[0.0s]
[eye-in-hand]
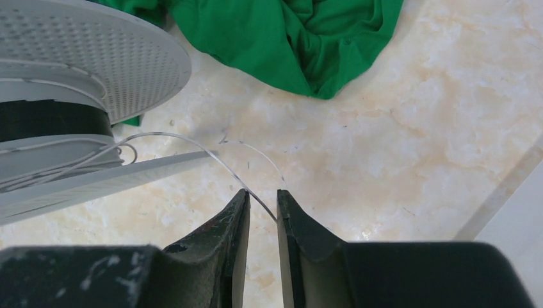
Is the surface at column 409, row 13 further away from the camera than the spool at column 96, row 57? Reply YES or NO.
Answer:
YES
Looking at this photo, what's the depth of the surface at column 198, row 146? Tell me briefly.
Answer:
Close to 31.8 cm.
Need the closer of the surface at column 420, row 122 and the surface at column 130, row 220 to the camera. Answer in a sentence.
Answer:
The surface at column 420, row 122 sits closer.
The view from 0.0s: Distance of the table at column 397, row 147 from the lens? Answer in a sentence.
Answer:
That's 27.4 cm.
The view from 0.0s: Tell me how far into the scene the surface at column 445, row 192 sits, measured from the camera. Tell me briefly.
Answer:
Maybe 26.5 cm.
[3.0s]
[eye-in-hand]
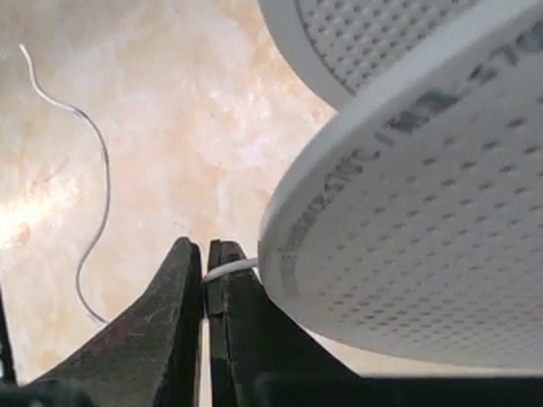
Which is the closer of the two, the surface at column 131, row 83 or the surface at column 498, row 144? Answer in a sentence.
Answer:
The surface at column 498, row 144 is nearer.
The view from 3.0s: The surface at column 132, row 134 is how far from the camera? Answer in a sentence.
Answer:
I'd say 37.6 cm.
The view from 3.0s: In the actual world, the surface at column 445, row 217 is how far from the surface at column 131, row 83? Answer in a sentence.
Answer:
I get 31.1 cm.
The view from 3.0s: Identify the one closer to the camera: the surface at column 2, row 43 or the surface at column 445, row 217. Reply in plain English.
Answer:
The surface at column 445, row 217, by the look of it.
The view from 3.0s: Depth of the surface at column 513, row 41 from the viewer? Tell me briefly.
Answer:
Close to 6.2 cm.
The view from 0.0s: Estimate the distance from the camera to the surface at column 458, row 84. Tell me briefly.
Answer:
Close to 26.3 cm.
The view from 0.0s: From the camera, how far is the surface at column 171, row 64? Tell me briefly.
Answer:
Approximately 16.4 cm.
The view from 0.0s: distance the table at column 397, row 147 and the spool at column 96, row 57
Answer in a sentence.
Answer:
The distance is about 25.6 cm.
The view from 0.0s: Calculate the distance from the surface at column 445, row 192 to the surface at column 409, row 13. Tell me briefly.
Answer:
Looks like 17.9 cm.
